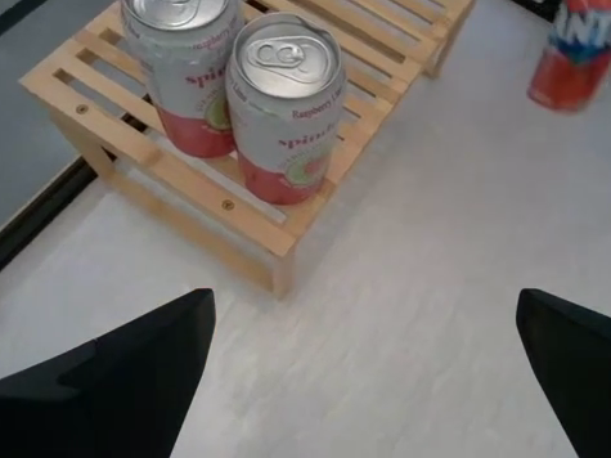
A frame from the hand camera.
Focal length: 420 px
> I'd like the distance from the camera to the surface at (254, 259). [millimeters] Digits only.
467
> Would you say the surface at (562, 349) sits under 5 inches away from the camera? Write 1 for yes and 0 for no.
1
